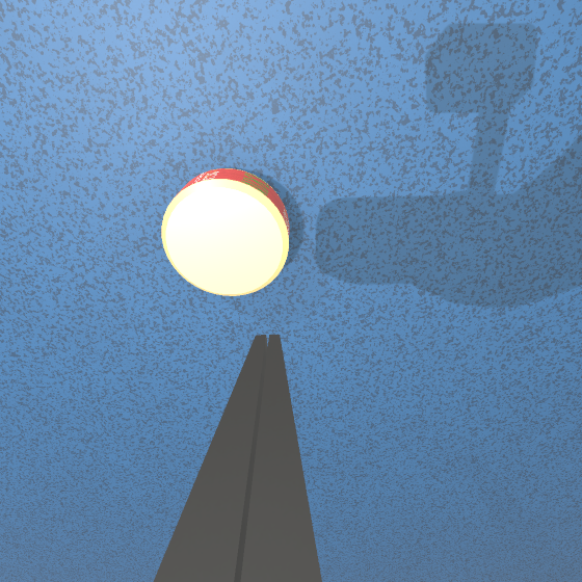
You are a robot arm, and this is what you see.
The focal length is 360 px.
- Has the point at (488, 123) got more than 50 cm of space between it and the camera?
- no
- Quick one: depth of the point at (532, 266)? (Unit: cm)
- 28.5 cm
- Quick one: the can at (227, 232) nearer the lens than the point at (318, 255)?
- yes
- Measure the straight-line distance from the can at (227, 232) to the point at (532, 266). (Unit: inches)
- 9.4 in
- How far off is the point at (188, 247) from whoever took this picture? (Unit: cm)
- 24.0 cm
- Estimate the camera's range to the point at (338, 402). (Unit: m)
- 0.370 m
